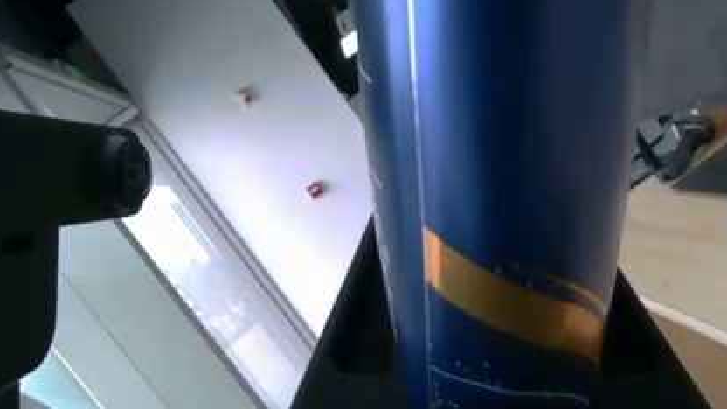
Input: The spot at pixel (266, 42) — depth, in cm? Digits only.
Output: 411.0
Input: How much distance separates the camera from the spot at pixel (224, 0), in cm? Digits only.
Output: 413.5
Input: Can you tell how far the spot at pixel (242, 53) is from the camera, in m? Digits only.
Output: 4.131
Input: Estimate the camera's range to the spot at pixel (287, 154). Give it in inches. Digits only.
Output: 161.9
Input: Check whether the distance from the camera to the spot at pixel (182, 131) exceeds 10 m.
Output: No
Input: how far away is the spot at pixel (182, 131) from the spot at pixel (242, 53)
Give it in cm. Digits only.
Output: 69.6
